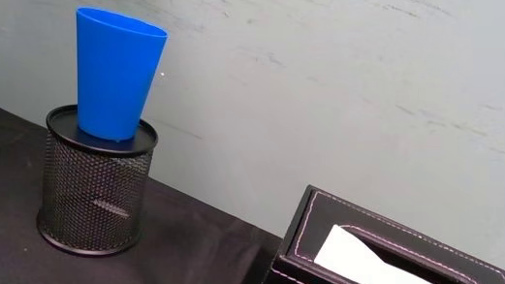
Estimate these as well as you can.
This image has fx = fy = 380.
* **the blue cup at (120, 47) width (real) (cm):** 5.1
* **the blue cup at (120, 47) actual length (cm):** 9.5
* **camera range to the blue cup at (120, 47) (cm):** 24.6
